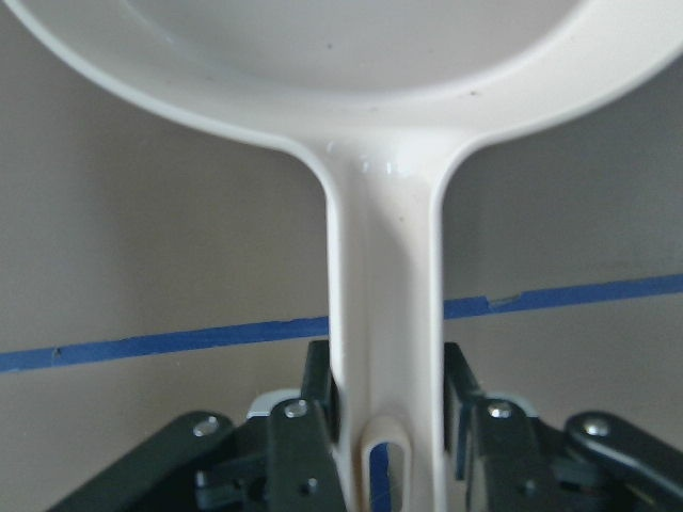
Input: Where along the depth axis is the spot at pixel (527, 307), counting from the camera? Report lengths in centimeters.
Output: 22.9 centimeters
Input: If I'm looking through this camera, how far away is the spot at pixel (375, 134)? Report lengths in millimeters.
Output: 154 millimeters
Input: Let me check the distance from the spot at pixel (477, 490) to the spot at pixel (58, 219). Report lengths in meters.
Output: 0.188 meters
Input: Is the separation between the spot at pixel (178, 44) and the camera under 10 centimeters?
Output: no
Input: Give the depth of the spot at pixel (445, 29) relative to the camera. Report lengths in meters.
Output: 0.185 meters
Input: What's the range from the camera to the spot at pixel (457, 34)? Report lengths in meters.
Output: 0.185 meters
